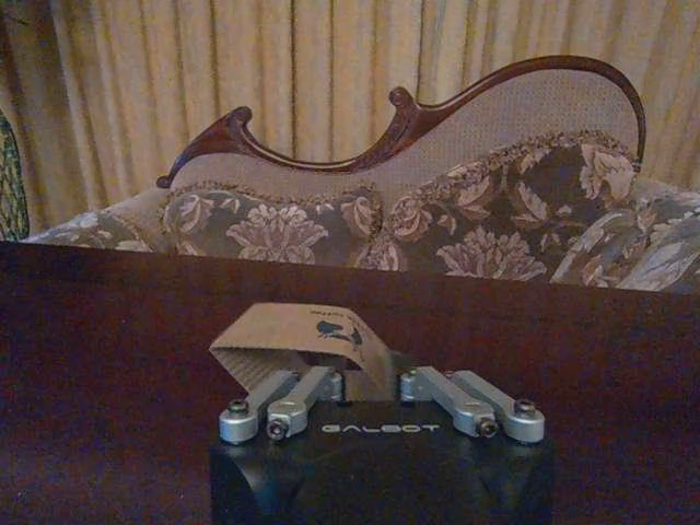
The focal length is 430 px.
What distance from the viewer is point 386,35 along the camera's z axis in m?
1.80

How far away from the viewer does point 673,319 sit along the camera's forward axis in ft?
1.06

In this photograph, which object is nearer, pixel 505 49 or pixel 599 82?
pixel 599 82

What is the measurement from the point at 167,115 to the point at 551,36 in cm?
176.2

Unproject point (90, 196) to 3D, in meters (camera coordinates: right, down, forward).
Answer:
(-1.341, -0.360, 2.232)

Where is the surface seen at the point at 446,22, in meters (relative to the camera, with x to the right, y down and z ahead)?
(0.419, -1.003, 1.759)

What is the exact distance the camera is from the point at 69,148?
2.16 metres

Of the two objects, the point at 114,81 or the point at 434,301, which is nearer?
the point at 434,301

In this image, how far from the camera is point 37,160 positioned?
7.321 feet

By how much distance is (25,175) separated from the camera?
7.344 feet

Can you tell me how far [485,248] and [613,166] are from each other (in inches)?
15.95

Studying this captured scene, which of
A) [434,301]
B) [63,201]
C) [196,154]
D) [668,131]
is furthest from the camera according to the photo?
[63,201]

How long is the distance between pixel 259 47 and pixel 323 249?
1.13 m

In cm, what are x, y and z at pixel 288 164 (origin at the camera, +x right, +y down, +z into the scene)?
(-20.7, -36.2, 154.6)

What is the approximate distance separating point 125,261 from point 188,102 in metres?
1.90

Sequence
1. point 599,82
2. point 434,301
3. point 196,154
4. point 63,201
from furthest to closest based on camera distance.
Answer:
point 63,201, point 196,154, point 599,82, point 434,301

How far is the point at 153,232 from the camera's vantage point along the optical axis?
134.6cm

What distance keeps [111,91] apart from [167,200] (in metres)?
1.05

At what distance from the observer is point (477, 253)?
123.3cm

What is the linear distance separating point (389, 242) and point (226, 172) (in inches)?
25.38

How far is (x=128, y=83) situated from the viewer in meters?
2.03

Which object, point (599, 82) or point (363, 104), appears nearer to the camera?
point (599, 82)

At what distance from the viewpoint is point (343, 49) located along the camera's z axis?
73.28 inches
